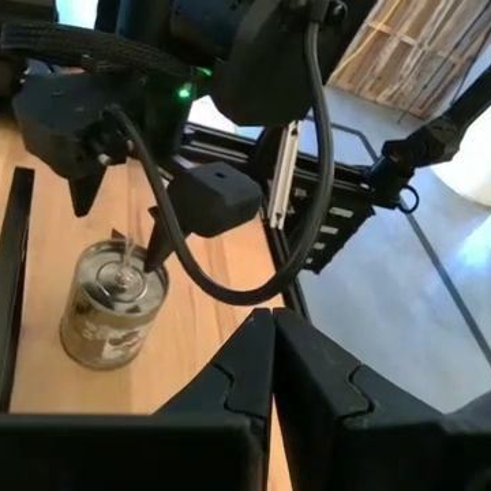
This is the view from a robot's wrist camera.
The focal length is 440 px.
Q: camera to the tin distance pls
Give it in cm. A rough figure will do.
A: Roughly 34 centimeters.
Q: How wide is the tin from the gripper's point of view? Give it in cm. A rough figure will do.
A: Roughly 7 centimeters.
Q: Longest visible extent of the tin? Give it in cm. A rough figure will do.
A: Roughly 11 centimeters.
